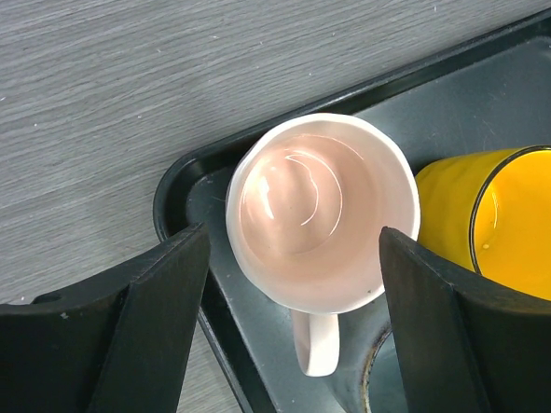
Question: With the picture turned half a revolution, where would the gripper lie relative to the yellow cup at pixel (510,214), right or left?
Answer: Right.

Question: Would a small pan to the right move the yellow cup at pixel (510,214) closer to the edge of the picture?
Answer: No.

